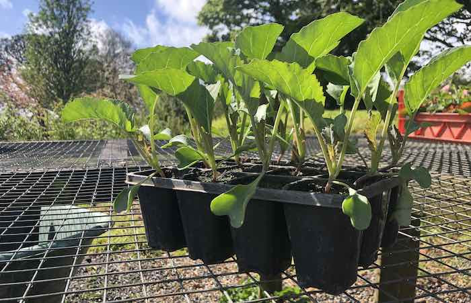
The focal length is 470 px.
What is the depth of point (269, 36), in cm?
38.1
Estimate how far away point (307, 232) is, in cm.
35.3
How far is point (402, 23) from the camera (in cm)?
30.7
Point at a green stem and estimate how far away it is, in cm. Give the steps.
Location: (346, 138)
Edges: (334, 179), (359, 93)
Apparent size = √((359 - 334)² + (179 - 93)²) = 90 px
Physical size ≈ 7.0 cm
Distance from the camera = focal length · physical size / apparent size = 470 · 7.0 / 90 = 36.6 cm
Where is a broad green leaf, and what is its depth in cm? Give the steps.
Location: (286, 78)
Edges: (237, 66), (325, 97)
Apparent size = √((325 - 237)² + (97 - 66)²) = 93 px
Physical size ≈ 6.5 cm
Distance from the camera = focal length · physical size / apparent size = 470 · 6.5 / 93 = 32.8 cm
